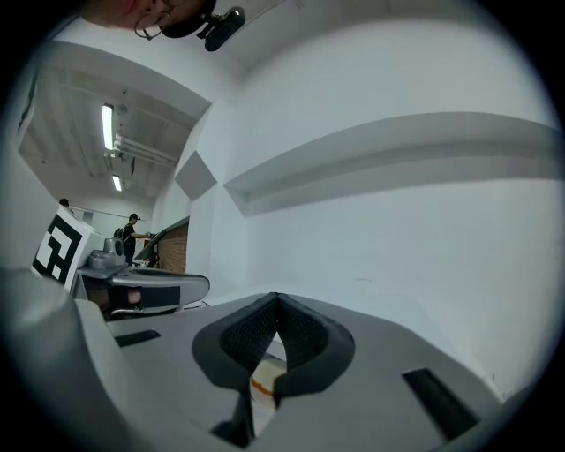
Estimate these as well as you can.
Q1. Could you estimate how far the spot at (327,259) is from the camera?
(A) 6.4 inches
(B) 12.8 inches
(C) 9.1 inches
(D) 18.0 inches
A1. D

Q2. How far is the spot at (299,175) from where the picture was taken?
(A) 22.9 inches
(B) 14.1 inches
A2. A

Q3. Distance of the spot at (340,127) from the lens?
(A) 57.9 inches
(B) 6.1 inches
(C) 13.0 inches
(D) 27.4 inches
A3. C

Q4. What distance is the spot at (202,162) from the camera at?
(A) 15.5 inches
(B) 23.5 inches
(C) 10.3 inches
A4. B

